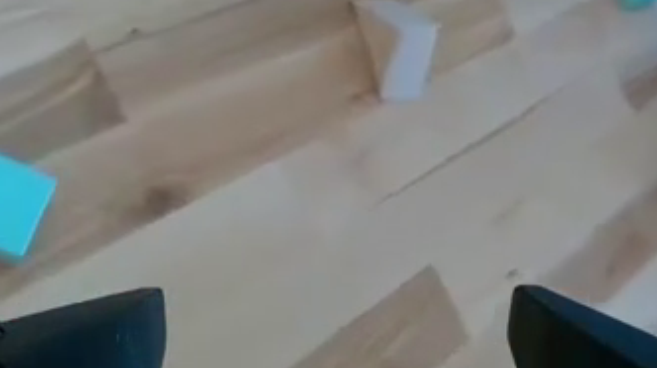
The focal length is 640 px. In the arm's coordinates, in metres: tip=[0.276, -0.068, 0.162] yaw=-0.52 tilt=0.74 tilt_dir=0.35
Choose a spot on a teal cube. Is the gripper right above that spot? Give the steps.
Teal cube: pixel (2, 192)
Where the gripper would land: (87, 325)
Gap right in the picture ≈ -0.039 m
Gap up in the picture ≈ 0.044 m
Picture right, in the arm's axes = (cos(yaw), sin(yaw)) = (cos(-0.52), sin(-0.52)) = (0.868, -0.497)
Picture up, in the arm's axes = (-sin(yaw), cos(yaw)) = (0.497, 0.868)
Move = gap right × picture right + gap up × picture up = -0.039 × (0.868, -0.497) + 0.044 × (0.497, 0.868) = (-0.012, 0.058) m
Goal = tip + move = (0.276, -0.068) + (-0.012, 0.058) = (0.264, -0.010) m
Distance to move = √((-0.012)² + 0.058²) = 0.059 m
Lined up (within 0.02 m)? 0.059 ≥ 0.02, so no
